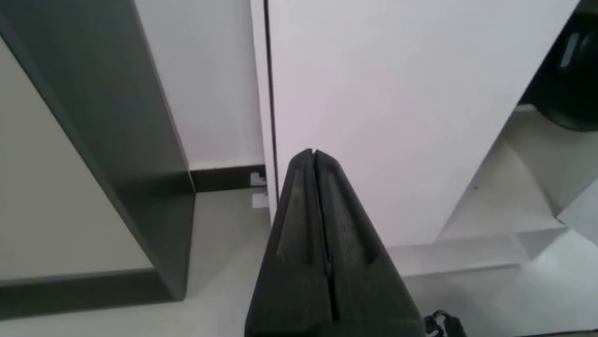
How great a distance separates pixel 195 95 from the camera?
0.556 m

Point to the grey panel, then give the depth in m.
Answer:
(91, 120), 0.314 m

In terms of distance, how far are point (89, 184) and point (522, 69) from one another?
41.0cm

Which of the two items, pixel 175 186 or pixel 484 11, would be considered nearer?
pixel 484 11

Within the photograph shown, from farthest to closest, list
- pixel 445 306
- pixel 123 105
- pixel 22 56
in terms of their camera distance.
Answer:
pixel 445 306
pixel 123 105
pixel 22 56

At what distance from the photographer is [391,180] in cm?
37.4

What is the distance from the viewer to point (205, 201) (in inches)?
27.29

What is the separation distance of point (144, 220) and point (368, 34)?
34.3cm

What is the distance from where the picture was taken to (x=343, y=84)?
0.922 feet

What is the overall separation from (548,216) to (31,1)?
26.44 inches

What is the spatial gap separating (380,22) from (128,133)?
30.8 cm

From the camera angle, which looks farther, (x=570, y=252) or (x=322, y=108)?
(x=570, y=252)

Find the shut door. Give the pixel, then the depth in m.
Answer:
(422,89), 0.289 m

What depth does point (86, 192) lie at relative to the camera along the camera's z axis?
0.342 metres

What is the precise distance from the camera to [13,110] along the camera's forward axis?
0.262 meters

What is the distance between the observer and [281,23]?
0.794 feet

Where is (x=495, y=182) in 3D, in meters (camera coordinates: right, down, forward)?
(0.319, 0.023, 0.560)

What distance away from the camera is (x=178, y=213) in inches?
22.21

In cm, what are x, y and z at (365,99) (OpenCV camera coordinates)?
(5.6, -5.9, 29.4)
